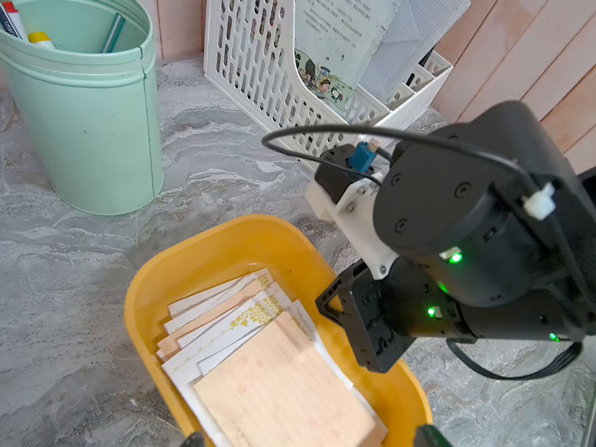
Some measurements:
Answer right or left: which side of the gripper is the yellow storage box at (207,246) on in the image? left
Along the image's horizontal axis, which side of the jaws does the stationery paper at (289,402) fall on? left
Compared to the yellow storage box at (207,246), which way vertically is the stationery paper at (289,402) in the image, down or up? down
